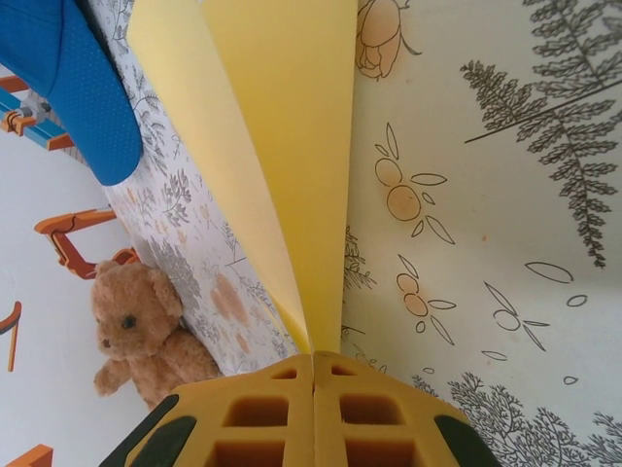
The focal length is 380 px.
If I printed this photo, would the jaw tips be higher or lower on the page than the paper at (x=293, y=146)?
lower

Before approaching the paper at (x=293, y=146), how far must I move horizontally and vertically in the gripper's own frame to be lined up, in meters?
0.006 m left; 0.047 m up

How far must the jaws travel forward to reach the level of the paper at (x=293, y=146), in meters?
0.034 m

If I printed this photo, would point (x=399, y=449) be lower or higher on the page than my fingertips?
lower

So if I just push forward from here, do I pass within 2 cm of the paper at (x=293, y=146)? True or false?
false

